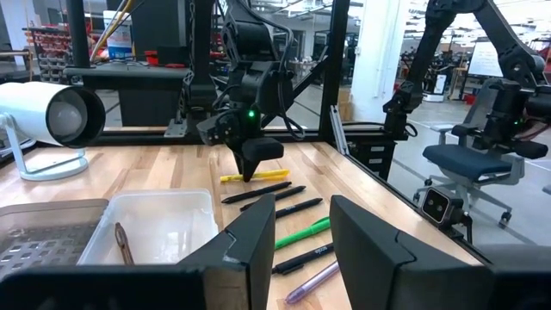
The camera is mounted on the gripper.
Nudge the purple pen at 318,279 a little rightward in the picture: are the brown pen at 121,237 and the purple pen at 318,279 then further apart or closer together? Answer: further apart
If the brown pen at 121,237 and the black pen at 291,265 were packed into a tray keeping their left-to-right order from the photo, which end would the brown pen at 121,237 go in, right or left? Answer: left
